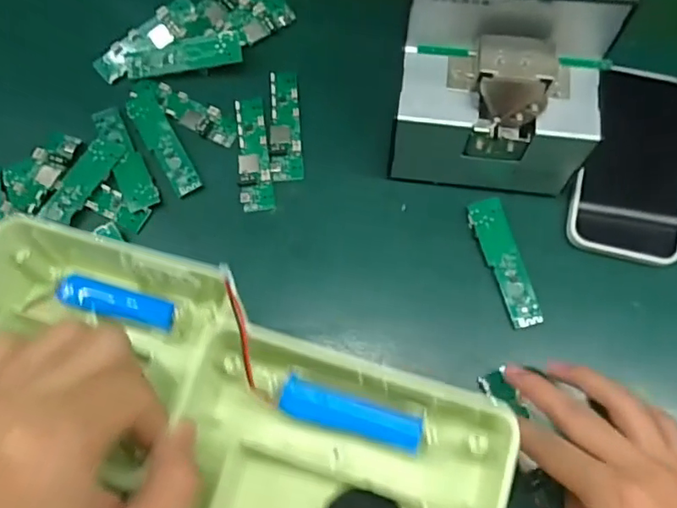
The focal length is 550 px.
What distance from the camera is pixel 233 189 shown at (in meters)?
0.405

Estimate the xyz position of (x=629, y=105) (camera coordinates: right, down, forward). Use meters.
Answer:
(0.218, -0.111, 0.409)

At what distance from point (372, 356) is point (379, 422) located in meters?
0.107

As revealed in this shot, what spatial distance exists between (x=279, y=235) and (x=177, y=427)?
18.3 centimetres

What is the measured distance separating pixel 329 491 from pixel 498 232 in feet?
0.698

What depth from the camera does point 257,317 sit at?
1.252 feet

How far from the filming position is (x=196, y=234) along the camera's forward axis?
0.394 meters

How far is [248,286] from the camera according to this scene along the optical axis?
0.383 metres

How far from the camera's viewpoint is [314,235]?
1.303 feet

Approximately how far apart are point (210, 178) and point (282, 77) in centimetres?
10.0

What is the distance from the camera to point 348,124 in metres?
0.417

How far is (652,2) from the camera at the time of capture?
18.19 inches

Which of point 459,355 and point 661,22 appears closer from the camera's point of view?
point 459,355

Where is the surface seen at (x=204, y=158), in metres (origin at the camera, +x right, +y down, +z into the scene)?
(-0.101, -0.071, 0.413)

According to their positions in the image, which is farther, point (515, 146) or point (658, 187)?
point (658, 187)

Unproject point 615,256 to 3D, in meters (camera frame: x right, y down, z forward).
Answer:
(0.192, 0.002, 0.378)

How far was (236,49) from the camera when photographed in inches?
16.78

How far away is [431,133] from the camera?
392 millimetres

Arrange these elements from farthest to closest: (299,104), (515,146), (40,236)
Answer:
(299,104) > (515,146) > (40,236)

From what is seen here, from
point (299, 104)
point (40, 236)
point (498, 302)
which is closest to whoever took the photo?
point (40, 236)

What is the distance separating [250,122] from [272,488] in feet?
0.877

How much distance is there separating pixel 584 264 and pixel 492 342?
85 millimetres

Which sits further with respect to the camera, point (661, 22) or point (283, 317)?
point (661, 22)
